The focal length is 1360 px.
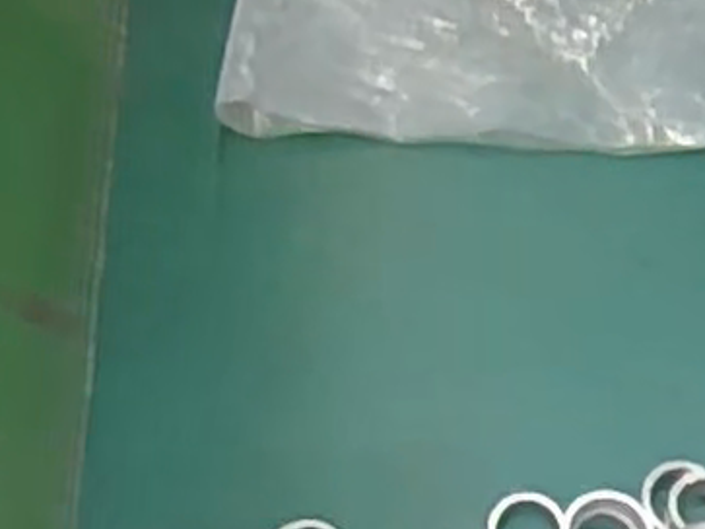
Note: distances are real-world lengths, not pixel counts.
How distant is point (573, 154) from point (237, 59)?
13.1cm

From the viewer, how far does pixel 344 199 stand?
49.8 cm

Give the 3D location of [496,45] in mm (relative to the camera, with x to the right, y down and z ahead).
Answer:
(57, -86, 529)

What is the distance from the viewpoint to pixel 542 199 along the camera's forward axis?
0.491m

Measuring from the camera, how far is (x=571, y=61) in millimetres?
520

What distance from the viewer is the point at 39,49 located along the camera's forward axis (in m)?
1.799

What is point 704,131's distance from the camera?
0.489 m

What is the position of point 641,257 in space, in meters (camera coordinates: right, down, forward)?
(0.103, -0.002, 0.475)

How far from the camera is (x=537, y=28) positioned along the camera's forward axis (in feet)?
1.752

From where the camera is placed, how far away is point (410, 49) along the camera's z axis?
52.6cm

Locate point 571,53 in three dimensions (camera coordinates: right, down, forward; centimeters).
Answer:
(8.6, -8.3, 52.5)

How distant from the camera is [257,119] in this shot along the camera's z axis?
0.509 meters

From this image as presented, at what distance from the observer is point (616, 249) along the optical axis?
1.567 ft
